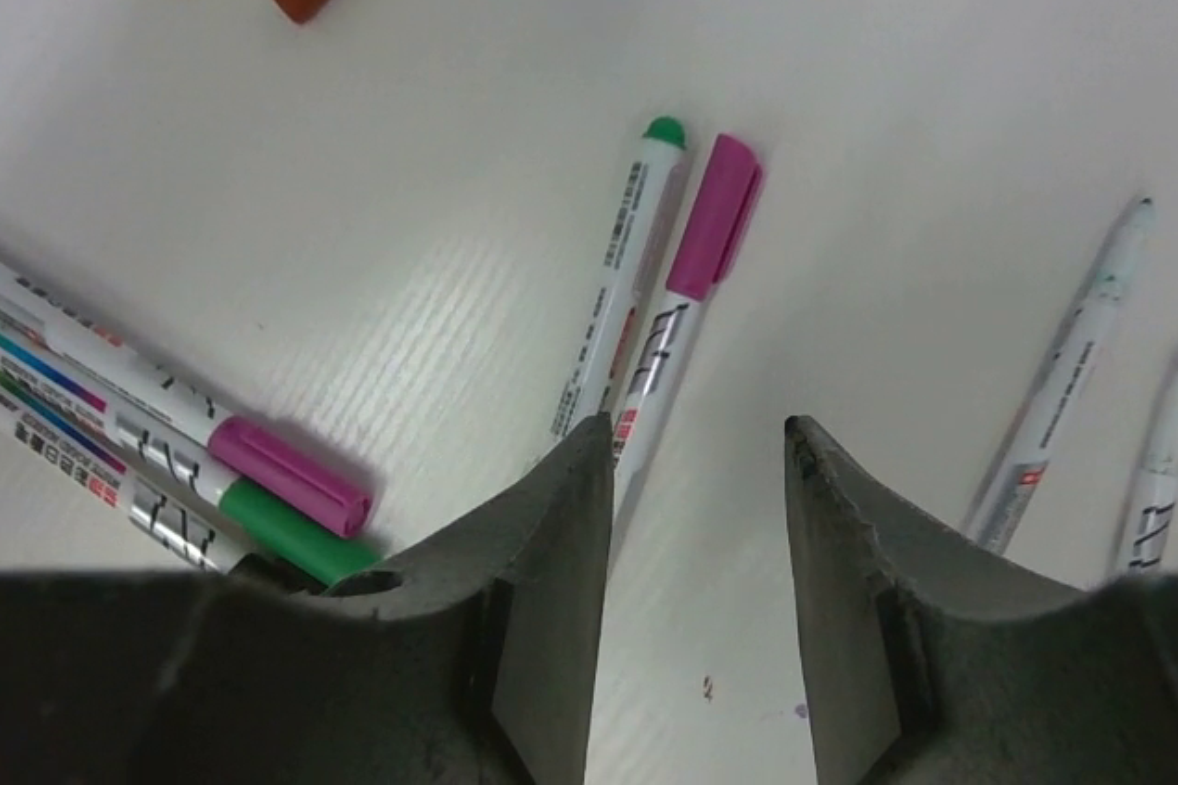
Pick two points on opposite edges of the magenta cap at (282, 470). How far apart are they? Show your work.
Physical size ~ 4.3 cm
Endpoints: (215, 428), (364, 522)
Size in the image = sqrt((364 - 215)**2 + (522 - 428)**2) = 176 px
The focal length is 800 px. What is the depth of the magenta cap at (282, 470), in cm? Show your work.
Depth = focal length * physical size / size in the image = 800 * 4.3 / 176 = 19.5 cm
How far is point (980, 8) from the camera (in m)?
0.210
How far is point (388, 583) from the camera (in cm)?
7.3
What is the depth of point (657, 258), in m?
0.206
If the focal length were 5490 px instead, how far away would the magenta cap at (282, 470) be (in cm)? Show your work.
Depth = focal length * physical size / size in the image = 5490 * 4.3 / 176 = 134.1 cm
